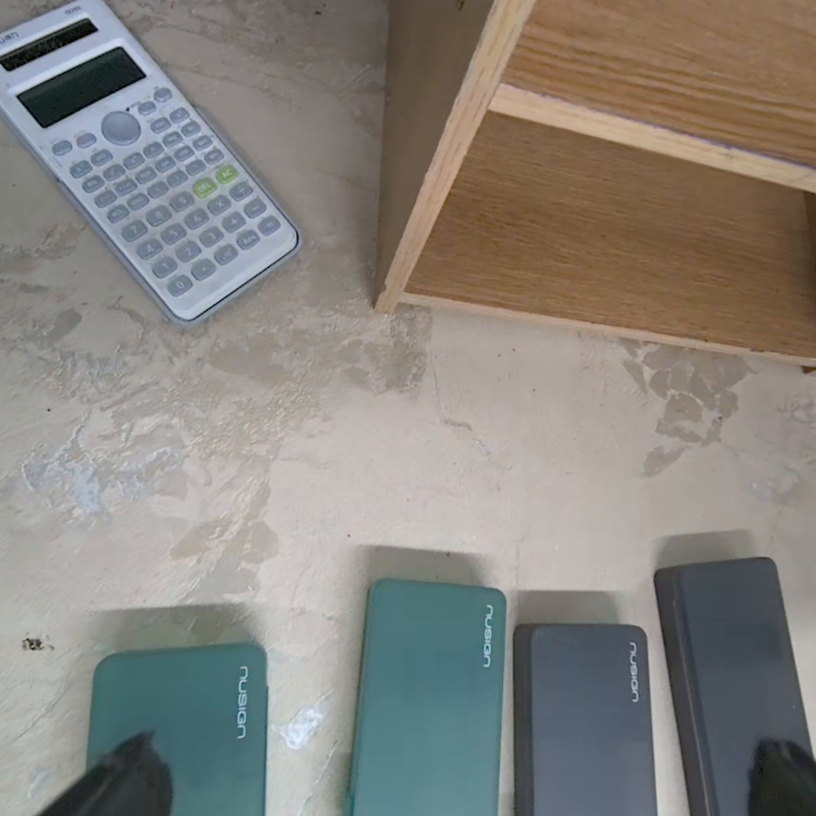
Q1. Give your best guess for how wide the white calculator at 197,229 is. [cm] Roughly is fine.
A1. Probably around 8 centimeters.

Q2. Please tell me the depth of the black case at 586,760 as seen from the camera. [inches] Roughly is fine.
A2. Roughly 12 inches.

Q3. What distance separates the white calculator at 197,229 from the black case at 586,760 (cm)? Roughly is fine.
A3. That's roughly 31 centimeters.

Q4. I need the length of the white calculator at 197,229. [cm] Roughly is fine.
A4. Looks like 17 centimeters.

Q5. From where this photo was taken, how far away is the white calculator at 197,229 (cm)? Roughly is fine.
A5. It's 31 centimeters away.

